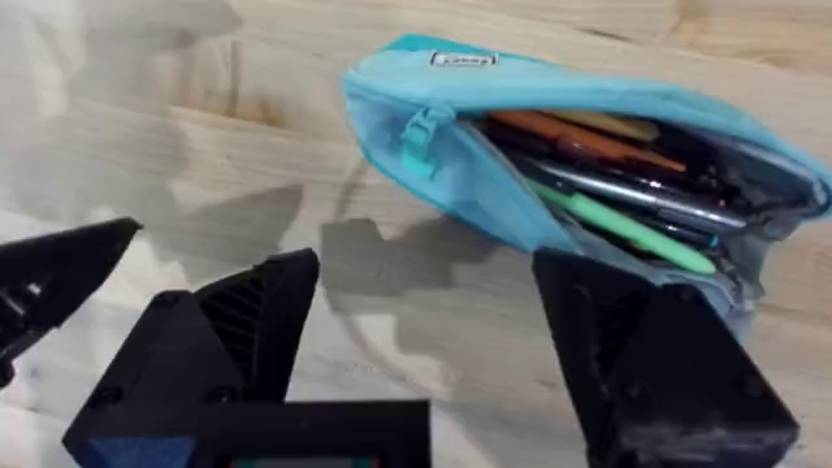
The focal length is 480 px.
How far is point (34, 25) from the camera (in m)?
0.295
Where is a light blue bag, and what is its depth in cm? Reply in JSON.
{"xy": [429, 78], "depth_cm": 20.6}
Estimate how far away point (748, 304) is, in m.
0.229
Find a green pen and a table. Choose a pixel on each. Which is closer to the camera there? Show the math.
Green pen: at (624, 224), depth: about 23.4 cm
Table: at (155, 143), depth: about 30.0 cm
Comparison: 23.4 < 30.0
Answer: green pen
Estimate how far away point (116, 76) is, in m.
0.296
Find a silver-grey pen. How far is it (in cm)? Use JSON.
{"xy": [635, 194], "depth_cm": 23.6}
